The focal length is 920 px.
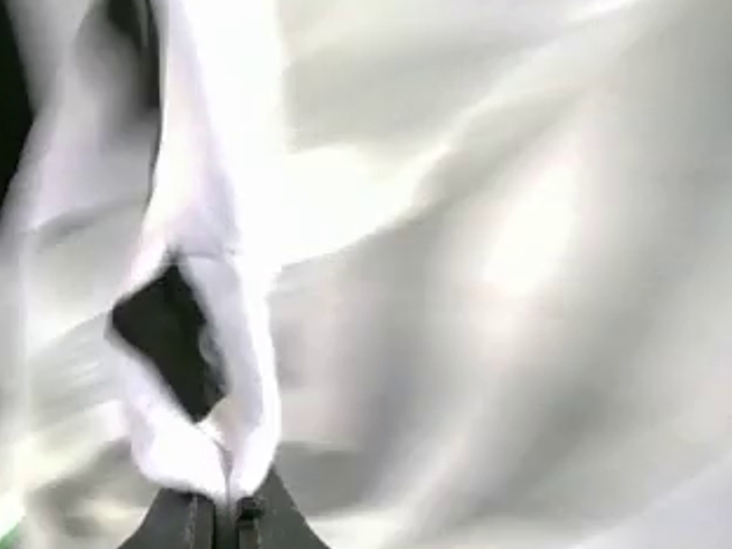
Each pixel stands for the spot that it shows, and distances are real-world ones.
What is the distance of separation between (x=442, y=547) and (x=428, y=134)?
0.443 ft

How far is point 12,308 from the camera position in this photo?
0.683ft

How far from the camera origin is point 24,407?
0.215m

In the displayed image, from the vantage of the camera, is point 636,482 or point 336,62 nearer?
point 336,62

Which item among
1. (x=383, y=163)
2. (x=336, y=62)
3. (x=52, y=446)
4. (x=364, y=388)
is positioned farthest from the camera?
(x=364, y=388)

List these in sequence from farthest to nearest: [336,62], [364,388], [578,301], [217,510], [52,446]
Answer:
1. [578,301]
2. [364,388]
3. [336,62]
4. [52,446]
5. [217,510]

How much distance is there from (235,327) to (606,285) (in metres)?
0.217

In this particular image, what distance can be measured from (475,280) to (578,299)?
0.140ft

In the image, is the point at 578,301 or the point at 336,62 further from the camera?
the point at 578,301

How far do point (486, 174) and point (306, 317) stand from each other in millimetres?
73

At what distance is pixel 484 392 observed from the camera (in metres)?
0.310

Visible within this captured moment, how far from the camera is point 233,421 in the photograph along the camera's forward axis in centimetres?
12.9

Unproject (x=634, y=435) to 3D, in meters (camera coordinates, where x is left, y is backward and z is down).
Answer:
(-0.096, -0.340, 0.059)

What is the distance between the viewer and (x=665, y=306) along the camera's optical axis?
1.106 feet

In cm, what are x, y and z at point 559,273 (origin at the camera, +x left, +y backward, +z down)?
(-6.4, -31.8, 0.0)

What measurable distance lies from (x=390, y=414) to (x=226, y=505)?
180 mm

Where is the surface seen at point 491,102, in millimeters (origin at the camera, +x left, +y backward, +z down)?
(-36, -279, -50)

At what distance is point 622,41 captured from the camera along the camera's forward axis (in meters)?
0.296

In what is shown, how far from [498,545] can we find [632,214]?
0.397 feet

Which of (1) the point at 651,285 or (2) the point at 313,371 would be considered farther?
(1) the point at 651,285

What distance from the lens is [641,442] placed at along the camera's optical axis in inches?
13.44

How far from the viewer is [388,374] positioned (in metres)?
0.292

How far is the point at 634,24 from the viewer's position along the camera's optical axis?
295 mm
